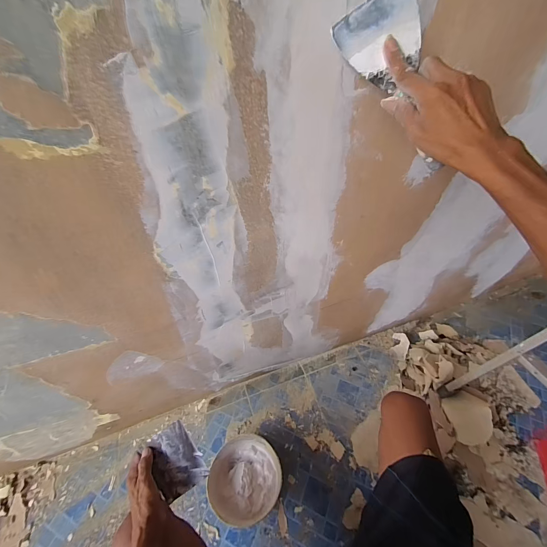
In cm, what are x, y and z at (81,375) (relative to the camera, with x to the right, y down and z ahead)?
(-42.3, 22.6, 62.2)

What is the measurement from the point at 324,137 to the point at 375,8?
0.14 metres

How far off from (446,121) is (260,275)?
38.5cm

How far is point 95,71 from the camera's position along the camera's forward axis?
27.5 cm

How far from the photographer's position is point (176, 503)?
0.76 m

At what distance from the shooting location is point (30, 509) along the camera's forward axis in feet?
2.55

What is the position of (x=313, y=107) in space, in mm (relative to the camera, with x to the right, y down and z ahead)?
(52, -217, 371)

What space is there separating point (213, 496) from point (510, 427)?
0.86 metres

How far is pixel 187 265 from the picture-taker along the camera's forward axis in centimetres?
49.1

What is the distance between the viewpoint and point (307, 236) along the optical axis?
54.4cm

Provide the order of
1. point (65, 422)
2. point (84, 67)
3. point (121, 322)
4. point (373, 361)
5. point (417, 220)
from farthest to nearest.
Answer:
point (373, 361) > point (65, 422) > point (417, 220) > point (121, 322) > point (84, 67)

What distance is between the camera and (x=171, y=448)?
544 mm

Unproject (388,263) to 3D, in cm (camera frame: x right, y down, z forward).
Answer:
(29.6, -2.5, 72.3)

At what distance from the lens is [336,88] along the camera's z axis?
14.35 inches

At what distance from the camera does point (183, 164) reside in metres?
0.37

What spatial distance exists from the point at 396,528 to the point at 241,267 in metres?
0.55

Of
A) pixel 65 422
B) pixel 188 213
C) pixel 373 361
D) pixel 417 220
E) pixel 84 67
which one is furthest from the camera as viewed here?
pixel 373 361

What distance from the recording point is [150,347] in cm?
62.4

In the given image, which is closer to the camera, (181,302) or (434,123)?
(434,123)

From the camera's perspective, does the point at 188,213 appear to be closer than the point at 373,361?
Yes

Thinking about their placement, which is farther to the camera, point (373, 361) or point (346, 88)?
point (373, 361)

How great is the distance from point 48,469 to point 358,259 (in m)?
1.07

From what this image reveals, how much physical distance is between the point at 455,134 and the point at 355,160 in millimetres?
176
